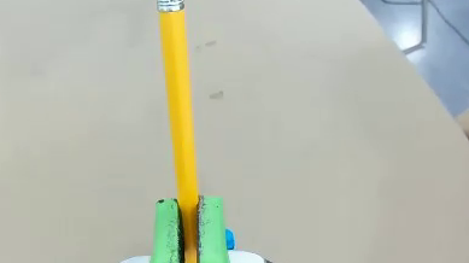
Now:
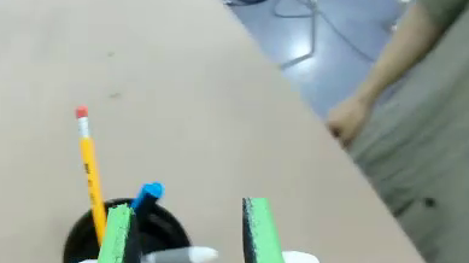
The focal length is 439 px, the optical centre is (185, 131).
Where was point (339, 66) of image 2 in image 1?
[449, 60]
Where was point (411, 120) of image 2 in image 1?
out of view
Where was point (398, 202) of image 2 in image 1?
out of view
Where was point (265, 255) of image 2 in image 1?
on the gripper
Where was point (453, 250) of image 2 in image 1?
out of view
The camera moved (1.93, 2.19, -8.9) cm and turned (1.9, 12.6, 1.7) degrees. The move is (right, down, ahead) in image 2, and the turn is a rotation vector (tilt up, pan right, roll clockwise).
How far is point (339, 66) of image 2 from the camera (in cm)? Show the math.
Match in image 1: (449, 60)
Lens distortion: too large to triangulate
Estimated depth ≈ 176.0 cm
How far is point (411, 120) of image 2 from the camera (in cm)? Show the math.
Match in image 1: out of view, so can't triangulate
Estimated depth ≈ 48.5 cm
